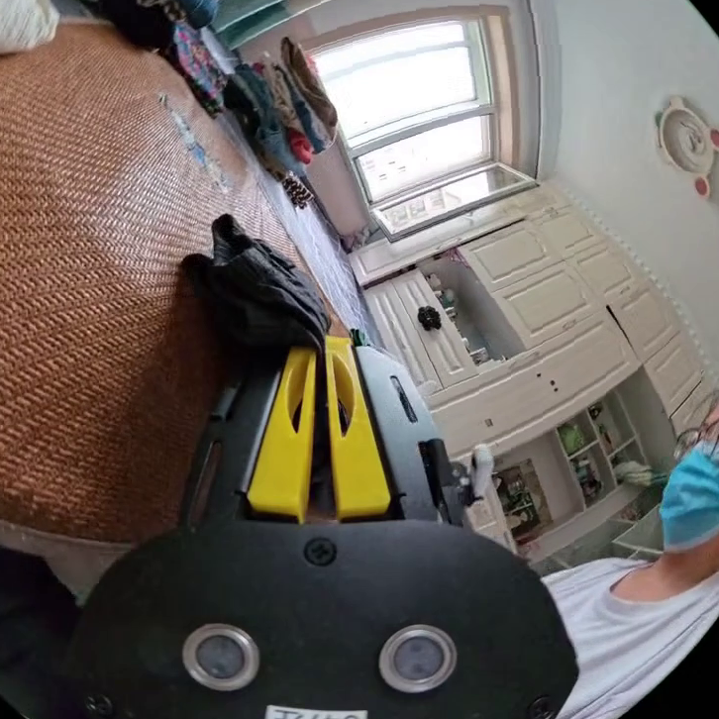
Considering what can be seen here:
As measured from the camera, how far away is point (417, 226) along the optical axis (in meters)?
2.818

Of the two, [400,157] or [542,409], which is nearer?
[542,409]

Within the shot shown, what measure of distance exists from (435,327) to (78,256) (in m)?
2.538

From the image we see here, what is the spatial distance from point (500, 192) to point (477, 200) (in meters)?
0.313

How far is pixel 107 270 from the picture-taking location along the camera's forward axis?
12.8 cm

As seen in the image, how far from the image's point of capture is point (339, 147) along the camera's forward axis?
223.8cm

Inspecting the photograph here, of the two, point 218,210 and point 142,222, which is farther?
point 218,210

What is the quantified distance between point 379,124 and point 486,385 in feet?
9.577

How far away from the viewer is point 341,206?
283.8cm

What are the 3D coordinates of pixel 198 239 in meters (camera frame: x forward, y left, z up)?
(0.272, 0.187, 0.141)

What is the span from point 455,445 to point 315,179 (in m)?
2.789

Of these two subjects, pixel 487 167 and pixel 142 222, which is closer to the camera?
pixel 142 222

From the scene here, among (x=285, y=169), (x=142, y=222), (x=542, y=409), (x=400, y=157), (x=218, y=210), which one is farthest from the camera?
(x=400, y=157)

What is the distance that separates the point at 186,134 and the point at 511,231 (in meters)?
3.165

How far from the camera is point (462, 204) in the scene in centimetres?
274.4

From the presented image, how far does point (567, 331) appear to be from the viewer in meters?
2.132

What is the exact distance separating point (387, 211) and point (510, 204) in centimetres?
148.0

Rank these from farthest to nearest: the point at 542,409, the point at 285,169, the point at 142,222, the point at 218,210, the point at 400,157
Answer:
the point at 400,157, the point at 542,409, the point at 285,169, the point at 218,210, the point at 142,222

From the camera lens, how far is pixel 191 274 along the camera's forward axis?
0.235 m

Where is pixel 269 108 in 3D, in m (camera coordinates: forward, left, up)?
(0.683, 0.284, 0.867)

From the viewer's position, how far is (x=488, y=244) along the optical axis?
262.9 cm

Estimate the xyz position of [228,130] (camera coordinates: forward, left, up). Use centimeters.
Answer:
(53.6, 33.8, 62.0)

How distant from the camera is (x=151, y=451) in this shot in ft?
0.460
